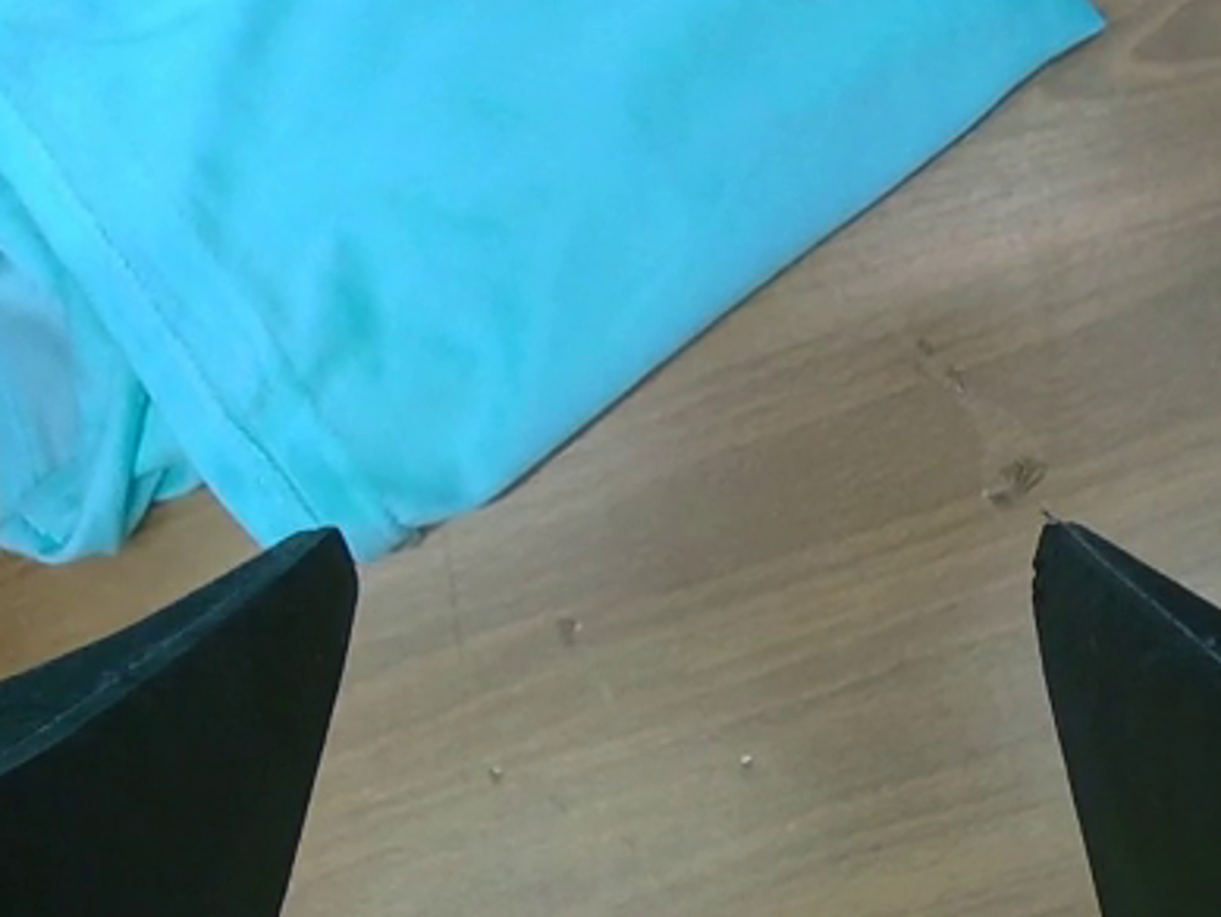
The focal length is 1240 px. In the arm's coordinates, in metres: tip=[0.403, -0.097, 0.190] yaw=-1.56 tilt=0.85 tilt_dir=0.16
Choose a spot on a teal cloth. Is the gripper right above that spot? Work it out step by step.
Teal cloth: pixel (375, 26)
Where the gripper would land: (829, 446)
Error right in the picture ~ -0.112 m
Error up in the picture ~ 0.109 m
Picture right, in the arm's axes = (cos(yaw), sin(yaw)) = (cos(-1.56), sin(-1.56)) = (0.011, -1.000)
Picture up, in the arm's axes = (-sin(yaw), cos(yaw)) = (1.000, 0.011)
Move = error right * picture right + error up * picture up = -0.112 * (0.011, -1.000) + 0.109 * (1.000, 0.011) = (0.108, 0.113) m
Goal = tip + move = (0.403, -0.097) + (0.108, 0.113) = (0.511, 0.016) m
Length of the move = sqrt(0.108**2 + 0.113**2) = 0.156 m
Lined up (within 0.02 m)? 0.156 >= 0.02, so no
